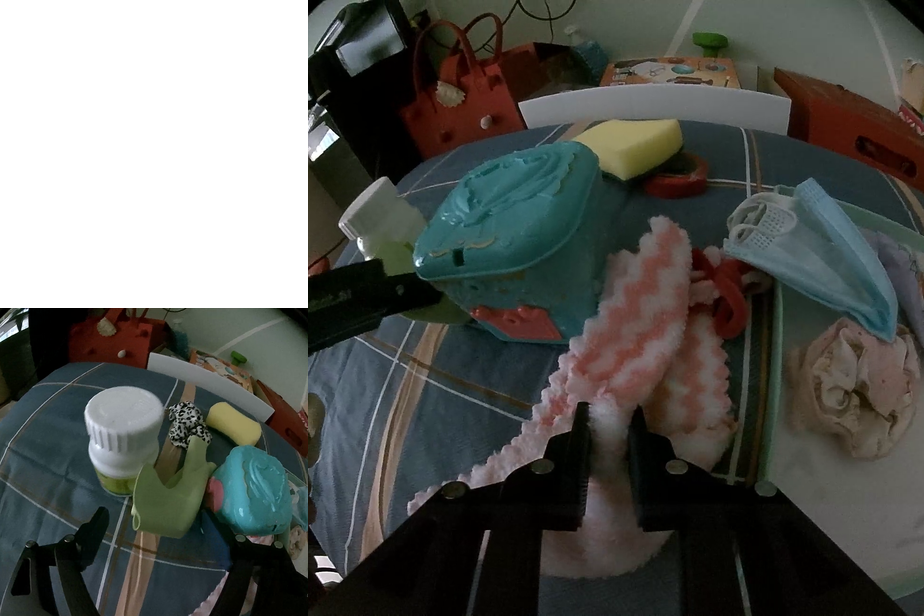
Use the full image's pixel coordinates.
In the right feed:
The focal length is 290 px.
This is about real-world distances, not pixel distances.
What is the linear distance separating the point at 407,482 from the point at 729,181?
0.33 m

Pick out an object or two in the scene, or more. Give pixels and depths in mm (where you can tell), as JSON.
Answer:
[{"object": "crumpled pink fabric", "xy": [856, 393]}, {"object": "blue face mask", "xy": [832, 255], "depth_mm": 109}, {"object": "pink-and-white fluffy cloth", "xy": [638, 327], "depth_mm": 119}]

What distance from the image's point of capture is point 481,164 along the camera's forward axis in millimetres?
316

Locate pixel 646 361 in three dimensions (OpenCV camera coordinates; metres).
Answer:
(0.013, 0.022, 0.121)

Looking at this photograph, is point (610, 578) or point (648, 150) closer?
point (610, 578)

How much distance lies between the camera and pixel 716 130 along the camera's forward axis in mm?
279

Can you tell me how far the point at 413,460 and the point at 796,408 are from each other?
21.6 cm

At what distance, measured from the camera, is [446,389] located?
0.15 meters

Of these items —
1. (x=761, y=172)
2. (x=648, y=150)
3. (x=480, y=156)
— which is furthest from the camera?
(x=480, y=156)

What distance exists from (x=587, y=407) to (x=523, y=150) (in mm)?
123

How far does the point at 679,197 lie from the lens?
0.21 meters

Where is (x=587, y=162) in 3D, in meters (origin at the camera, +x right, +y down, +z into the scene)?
(-0.011, -0.063, 0.114)

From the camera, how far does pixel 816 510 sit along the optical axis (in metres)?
0.09

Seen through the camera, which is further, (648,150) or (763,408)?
(648,150)

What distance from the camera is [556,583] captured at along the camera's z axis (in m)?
0.09

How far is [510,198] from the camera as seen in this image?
0.329ft

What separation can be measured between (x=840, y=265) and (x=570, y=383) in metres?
0.14

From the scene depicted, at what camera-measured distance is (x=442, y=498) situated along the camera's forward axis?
0.06 m
